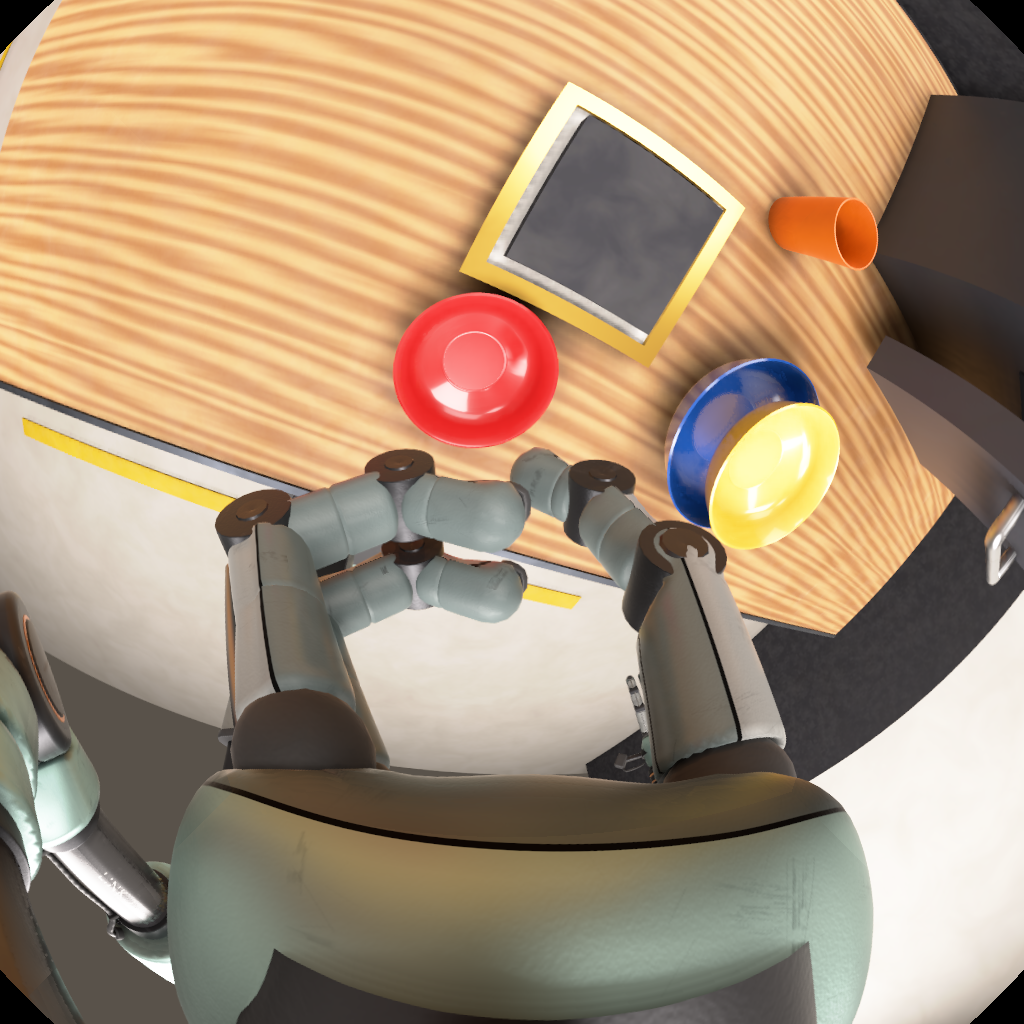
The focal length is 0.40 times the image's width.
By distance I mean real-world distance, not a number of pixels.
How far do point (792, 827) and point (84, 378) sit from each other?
57.6cm

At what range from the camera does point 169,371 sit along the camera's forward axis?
0.952ft

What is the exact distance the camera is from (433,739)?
2.691 m

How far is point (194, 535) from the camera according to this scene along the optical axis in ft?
4.515

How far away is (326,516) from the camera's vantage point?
0.252 feet

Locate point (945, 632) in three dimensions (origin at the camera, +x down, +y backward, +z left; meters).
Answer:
(0.635, -1.248, -2.286)

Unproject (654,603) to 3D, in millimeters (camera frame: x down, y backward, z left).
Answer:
(17, -73, -27)

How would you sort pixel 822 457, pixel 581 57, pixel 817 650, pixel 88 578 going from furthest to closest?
pixel 817 650 > pixel 88 578 > pixel 822 457 > pixel 581 57

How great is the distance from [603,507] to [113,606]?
9.148 ft

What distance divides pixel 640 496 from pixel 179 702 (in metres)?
3.513

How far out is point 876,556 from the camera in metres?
0.658

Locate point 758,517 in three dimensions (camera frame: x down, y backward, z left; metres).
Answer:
(0.006, -0.393, -0.266)

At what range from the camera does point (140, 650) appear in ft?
5.897

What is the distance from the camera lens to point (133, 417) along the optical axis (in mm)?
305

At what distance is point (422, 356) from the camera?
322 mm

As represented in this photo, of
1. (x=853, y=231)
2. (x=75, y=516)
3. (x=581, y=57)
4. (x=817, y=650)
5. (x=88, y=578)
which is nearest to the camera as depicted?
(x=581, y=57)

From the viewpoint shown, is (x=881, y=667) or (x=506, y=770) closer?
(x=881, y=667)

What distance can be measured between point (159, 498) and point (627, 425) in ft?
5.756

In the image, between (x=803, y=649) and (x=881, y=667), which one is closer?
(x=881, y=667)

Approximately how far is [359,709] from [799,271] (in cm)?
50.2

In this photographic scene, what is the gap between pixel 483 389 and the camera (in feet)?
1.163

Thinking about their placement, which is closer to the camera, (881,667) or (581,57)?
(581,57)

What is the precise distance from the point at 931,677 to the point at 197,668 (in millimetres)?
4234
